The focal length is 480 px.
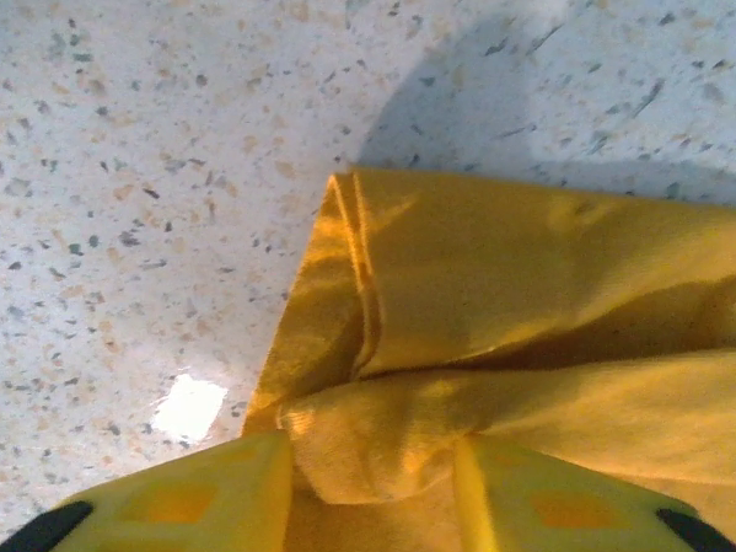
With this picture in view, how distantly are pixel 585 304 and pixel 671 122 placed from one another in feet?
0.128

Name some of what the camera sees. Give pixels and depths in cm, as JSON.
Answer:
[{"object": "yellow t-shirt", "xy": [377, 444], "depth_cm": 10.5}]

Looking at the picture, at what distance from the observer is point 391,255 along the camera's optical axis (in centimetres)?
10.1

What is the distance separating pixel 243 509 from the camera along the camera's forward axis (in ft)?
0.211

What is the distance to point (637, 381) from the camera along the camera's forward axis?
103 mm

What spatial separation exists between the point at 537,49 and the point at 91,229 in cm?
9.8

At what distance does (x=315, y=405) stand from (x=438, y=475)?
0.032 metres

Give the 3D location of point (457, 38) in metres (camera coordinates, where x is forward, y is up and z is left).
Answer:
(0.091, 0.045, -0.017)

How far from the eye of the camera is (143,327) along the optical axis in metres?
0.106

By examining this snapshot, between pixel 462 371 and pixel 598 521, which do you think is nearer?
pixel 598 521

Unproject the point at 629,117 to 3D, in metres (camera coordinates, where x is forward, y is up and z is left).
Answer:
(0.094, 0.031, -0.051)

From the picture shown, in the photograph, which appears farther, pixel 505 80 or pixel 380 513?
pixel 380 513

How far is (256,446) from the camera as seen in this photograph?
8.1cm

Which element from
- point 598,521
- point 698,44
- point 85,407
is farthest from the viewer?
point 85,407

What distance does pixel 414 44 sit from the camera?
0.092m

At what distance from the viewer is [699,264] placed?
96 mm

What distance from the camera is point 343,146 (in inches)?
3.79

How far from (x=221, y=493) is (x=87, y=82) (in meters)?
0.083
